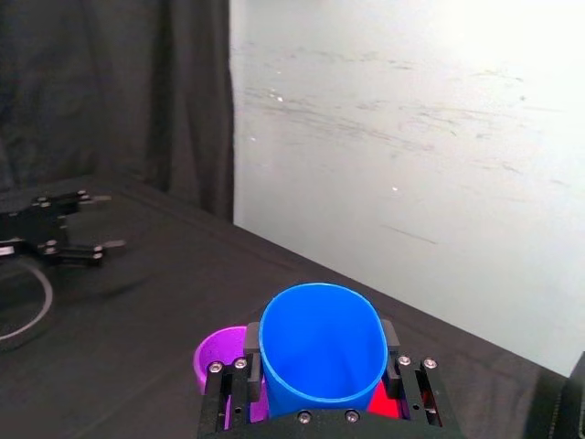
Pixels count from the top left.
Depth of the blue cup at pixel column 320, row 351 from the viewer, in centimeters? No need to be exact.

19 cm

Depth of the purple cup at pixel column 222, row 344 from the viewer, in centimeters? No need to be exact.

30 cm

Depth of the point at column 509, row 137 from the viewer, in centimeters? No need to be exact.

59 cm

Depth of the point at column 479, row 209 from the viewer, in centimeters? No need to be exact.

66 cm

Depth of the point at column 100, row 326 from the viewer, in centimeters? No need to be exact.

40 cm

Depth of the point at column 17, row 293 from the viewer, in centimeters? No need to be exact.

44 cm

